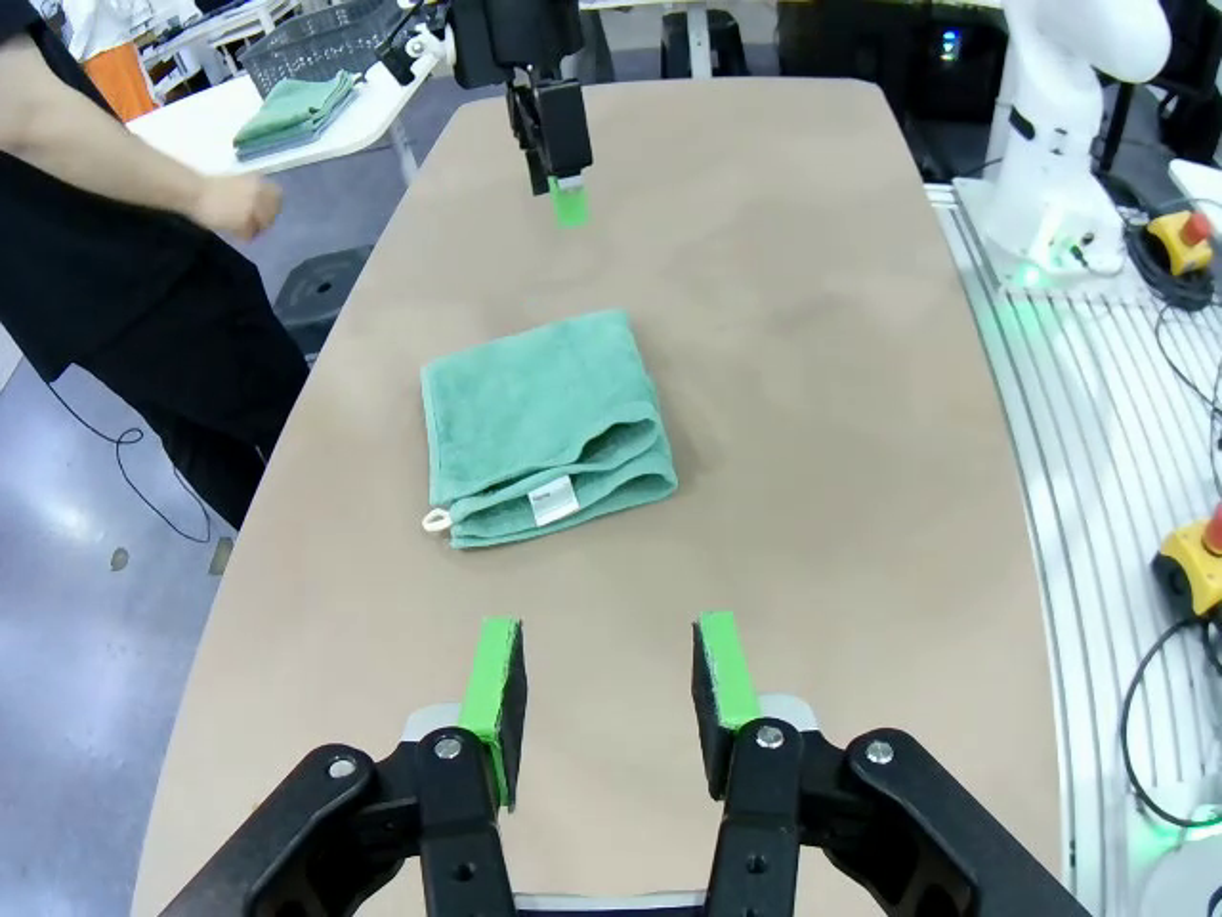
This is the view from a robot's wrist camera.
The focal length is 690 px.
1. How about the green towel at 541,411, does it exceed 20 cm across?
no
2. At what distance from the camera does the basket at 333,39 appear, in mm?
~991 mm
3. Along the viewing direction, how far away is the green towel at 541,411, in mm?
~515 mm
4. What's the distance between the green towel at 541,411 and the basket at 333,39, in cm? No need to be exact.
~97 cm
